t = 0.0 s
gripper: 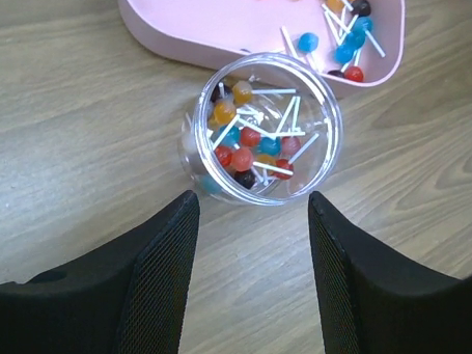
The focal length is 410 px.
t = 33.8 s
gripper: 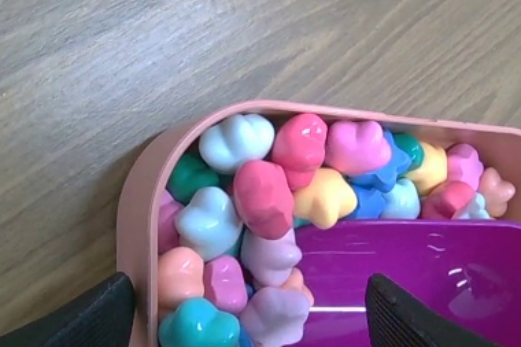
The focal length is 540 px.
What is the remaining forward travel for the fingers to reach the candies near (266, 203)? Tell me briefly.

Still 1.8 cm.

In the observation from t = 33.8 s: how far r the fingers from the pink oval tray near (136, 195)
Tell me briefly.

Around 4.1 cm, I'd say.

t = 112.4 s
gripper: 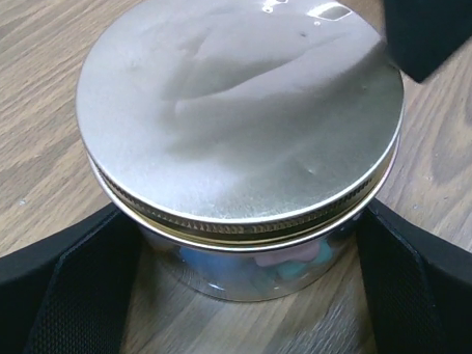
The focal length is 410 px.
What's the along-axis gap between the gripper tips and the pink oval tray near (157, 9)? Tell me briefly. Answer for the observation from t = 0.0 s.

About 15.5 cm.

